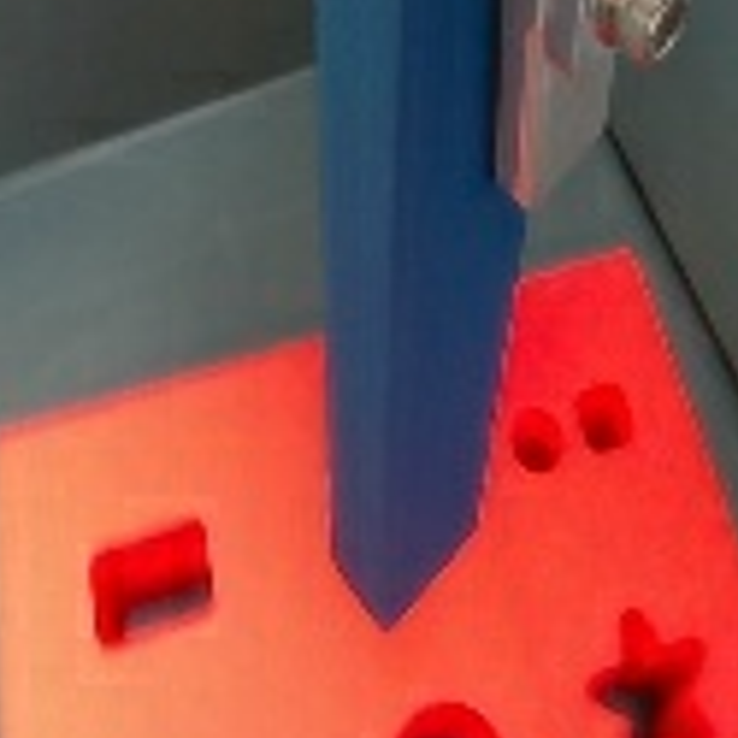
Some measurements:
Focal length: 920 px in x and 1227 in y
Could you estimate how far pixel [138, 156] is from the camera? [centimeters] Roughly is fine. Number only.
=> 41
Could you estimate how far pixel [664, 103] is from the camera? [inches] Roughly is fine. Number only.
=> 16
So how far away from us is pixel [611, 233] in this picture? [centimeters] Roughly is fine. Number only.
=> 40
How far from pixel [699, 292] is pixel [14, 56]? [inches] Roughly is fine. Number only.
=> 12
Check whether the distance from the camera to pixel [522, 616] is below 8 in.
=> no
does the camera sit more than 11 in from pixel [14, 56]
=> yes
